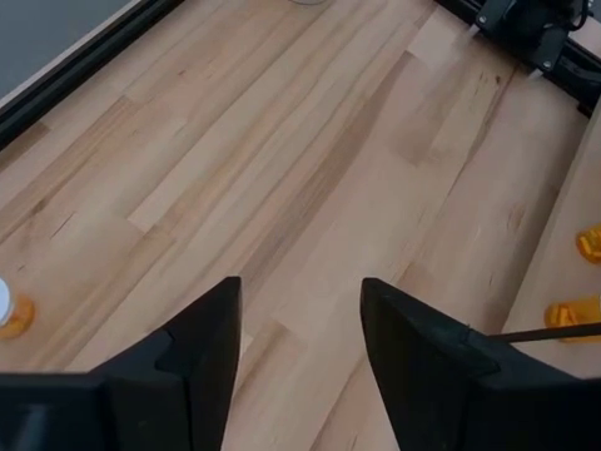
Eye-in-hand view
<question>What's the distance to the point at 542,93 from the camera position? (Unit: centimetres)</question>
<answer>59.6</answer>
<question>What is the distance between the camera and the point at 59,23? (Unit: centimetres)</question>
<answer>142.7</answer>
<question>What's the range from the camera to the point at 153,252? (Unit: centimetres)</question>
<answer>36.8</answer>
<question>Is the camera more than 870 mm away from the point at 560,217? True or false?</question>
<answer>false</answer>
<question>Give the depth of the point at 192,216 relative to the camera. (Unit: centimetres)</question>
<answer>39.1</answer>
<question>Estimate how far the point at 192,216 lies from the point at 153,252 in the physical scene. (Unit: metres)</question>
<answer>0.051</answer>
